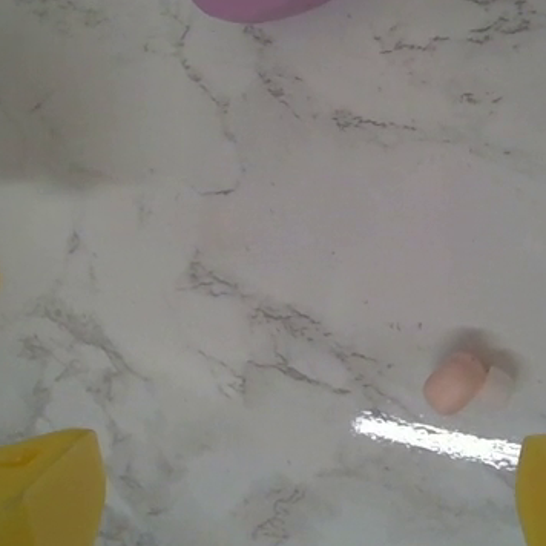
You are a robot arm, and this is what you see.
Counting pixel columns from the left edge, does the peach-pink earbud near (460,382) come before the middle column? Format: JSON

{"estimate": "no"}

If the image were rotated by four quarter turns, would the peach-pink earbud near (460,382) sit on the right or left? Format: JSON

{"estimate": "right"}

